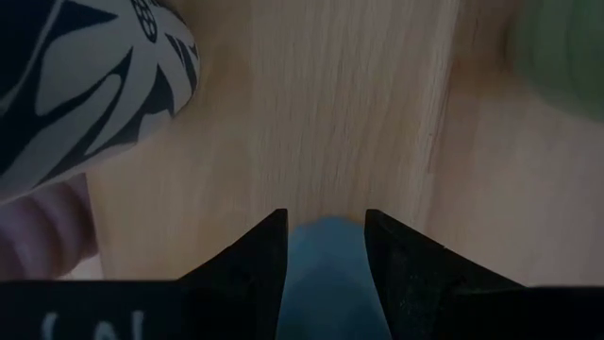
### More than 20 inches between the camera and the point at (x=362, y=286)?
Nope.

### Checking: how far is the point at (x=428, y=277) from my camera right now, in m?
I'd say 0.064 meters.

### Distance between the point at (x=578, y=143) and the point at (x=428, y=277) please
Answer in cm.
Around 18.3 centimeters, point to point.

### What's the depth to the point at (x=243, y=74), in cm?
14.4 centimeters from the camera.

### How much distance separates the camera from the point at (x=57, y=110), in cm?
Roughly 6.4 centimeters from the viewpoint.

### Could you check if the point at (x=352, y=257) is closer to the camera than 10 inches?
Yep.

